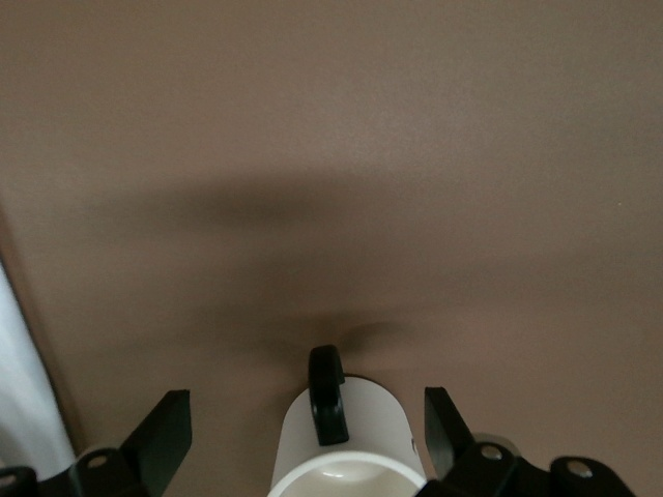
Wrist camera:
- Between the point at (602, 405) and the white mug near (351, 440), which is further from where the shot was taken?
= point at (602, 405)
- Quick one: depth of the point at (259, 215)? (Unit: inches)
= 10
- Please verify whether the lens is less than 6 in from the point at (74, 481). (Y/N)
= Y
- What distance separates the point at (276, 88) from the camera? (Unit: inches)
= 9
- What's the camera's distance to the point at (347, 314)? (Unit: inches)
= 11
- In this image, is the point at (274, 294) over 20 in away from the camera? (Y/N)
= N
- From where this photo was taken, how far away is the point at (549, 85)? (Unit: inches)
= 9
